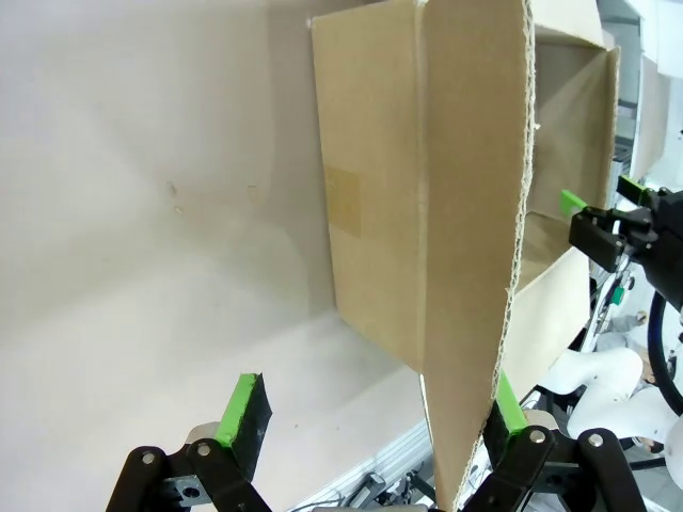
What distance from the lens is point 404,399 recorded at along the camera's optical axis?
0.49 m

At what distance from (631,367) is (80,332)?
1005mm

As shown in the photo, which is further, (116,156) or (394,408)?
(394,408)

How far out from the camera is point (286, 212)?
0.924ft

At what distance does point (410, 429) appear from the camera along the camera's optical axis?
0.53m

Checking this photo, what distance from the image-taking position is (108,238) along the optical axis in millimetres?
208

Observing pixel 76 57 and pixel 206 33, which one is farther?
pixel 206 33

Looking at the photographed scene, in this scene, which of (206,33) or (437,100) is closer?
(437,100)

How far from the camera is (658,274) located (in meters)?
0.24

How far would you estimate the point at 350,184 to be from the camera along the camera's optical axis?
0.844ft

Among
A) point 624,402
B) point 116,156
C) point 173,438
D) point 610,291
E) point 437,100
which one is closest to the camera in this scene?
point 437,100

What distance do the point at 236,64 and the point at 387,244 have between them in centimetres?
15.1

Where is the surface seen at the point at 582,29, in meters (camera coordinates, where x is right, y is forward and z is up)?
(0.242, 0.286, 0.234)

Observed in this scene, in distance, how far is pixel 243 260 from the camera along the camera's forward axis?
0.27 metres

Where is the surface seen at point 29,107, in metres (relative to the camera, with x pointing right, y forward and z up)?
(-0.172, 0.151, 0.085)

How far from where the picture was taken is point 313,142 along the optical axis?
27.4 centimetres

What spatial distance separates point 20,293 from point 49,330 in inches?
1.26

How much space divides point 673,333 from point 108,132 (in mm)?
3287

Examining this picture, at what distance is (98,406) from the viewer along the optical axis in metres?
0.23

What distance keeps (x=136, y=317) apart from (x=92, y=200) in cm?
8.5

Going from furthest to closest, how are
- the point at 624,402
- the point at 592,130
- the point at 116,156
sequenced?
1. the point at 624,402
2. the point at 592,130
3. the point at 116,156

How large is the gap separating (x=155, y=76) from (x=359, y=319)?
0.23m

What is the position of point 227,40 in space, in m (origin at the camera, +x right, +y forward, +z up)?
(-0.071, 0.208, 0.138)
